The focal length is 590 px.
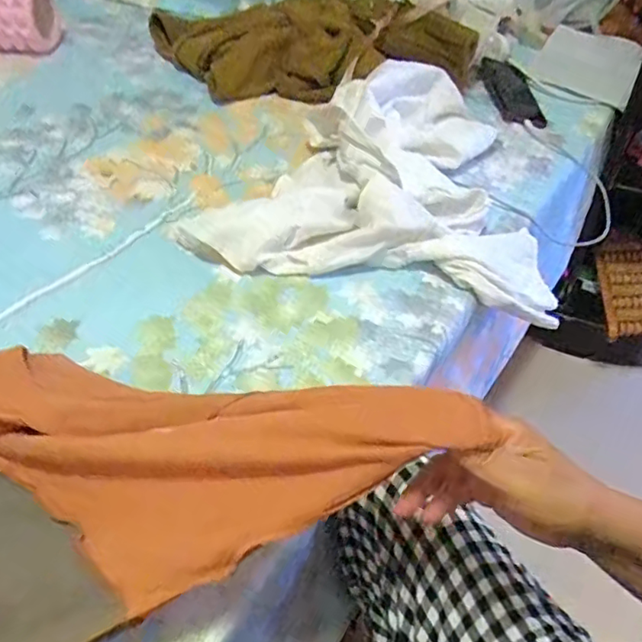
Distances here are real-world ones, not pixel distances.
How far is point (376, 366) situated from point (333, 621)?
0.256m

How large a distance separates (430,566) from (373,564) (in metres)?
0.060

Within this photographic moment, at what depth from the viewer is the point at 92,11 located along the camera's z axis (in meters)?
1.242

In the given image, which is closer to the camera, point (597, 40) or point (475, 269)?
point (475, 269)

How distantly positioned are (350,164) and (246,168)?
0.149 m

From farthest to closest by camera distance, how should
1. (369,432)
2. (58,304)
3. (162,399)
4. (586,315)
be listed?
(586,315) → (58,304) → (162,399) → (369,432)

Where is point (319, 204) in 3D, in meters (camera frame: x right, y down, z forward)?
(-0.001, -0.128, 0.664)

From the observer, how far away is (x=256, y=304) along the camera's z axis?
627mm

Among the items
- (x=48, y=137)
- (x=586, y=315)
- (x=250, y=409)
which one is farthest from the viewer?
(x=586, y=315)

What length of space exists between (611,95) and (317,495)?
45.97 inches

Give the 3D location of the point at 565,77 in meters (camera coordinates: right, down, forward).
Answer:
(0.461, -0.458, 1.108)

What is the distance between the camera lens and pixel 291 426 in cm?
36.5

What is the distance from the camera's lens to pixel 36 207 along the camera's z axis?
0.738 m

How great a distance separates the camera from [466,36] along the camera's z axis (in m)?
0.876

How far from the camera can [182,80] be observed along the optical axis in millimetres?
984

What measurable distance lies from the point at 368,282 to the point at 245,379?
186 mm

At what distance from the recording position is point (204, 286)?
642 millimetres

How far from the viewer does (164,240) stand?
69.1 centimetres

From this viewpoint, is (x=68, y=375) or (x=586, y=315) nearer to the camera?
(x=68, y=375)

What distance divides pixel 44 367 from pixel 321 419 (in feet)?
0.894

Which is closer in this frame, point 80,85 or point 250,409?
point 250,409

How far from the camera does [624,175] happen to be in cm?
104.1

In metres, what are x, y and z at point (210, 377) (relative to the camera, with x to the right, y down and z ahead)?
(-0.101, 0.053, 0.551)
